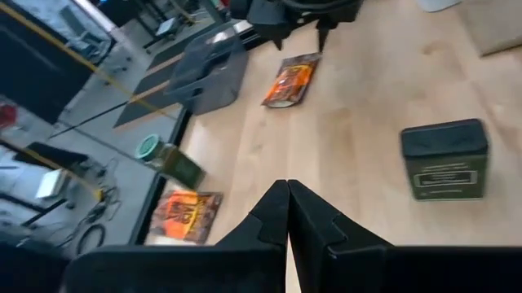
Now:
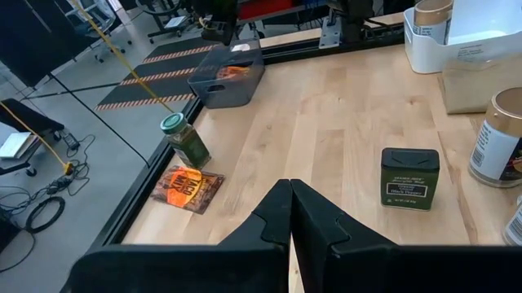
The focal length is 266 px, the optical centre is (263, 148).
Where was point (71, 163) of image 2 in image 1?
[102, 190]
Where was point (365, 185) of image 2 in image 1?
[388, 176]
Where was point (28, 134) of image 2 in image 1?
[58, 171]
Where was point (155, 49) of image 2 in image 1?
[154, 58]
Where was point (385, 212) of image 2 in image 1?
[420, 207]
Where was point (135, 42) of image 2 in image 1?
[135, 56]
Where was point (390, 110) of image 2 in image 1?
[402, 69]
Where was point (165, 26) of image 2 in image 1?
[156, 33]
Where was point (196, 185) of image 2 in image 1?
[193, 211]
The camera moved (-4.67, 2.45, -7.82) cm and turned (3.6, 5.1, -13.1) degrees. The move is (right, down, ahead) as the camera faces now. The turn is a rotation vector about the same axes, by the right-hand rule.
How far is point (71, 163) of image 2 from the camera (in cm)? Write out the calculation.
Same point in image 1: (102, 190)
Lens distortion: small
Corrected for the turn = (102, 190) rotated by (-3.6, -5.1, 13.1) degrees = (59, 167)
Disparity in x = 59 - 71 = -12 px
Pixels from centre = 59 - 263 = -204 px
Depth = (focal length * move right - pixels from centre * move ahead) / disparity = (266 * (-4.67) - (-204) * (-7.82)) / (-12) = (-1242.22 - 1595.28) / (-12) = -2837.5 / (-12) = 236.5 cm
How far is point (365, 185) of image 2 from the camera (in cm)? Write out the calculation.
Same point in image 1: (388, 176)
Lens distortion: small
Corrected for the turn = (388, 176) rotated by (-3.6, -5.1, 13.1) degrees = (351, 216)
Disparity in y = 216 - 185 = 31 px
Pixels from centre = 216 - 148 = 68 px
Depth = (focal length * move down - pixels from centre * move ahead) / disparity = (266 * 2.45 - 68 * (-7.82)) / 31 = (651.7 - (-531.76)) / 31 = 1183.46 / 31 = 38.2 cm
